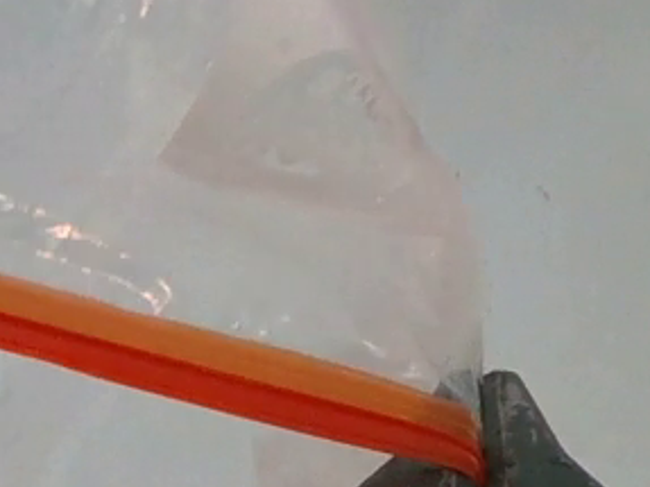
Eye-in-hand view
**Question:** Compare the depth of point (x=617, y=370) and point (x=164, y=57). Which is farther?
**Answer:** point (x=164, y=57)

**Question:** Compare the depth of point (x=48, y=155) and point (x=395, y=302). Which is farther?
**Answer:** point (x=48, y=155)

**Question:** Next, the distance between point (x=261, y=302) and point (x=164, y=57).
**Answer:** 123 mm

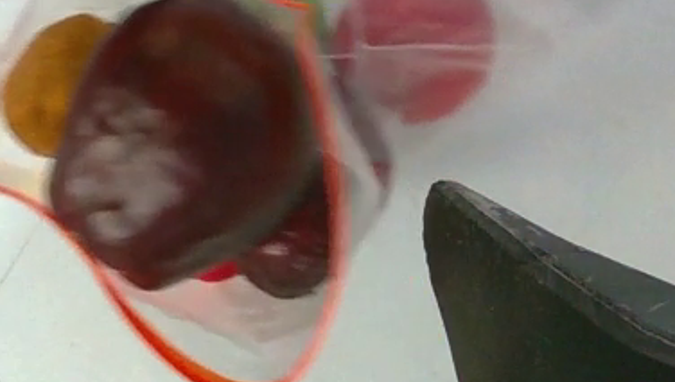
**Question:** Compare the depth of point (x=406, y=280) and point (x=201, y=173). Which is farther?
**Answer:** point (x=406, y=280)

**Question:** Compare the depth of point (x=334, y=355) and point (x=144, y=104). Which is farther?
**Answer:** point (x=334, y=355)

**Question:** Next, the distance between point (x=406, y=280) and point (x=334, y=355).
**Answer:** 52 mm

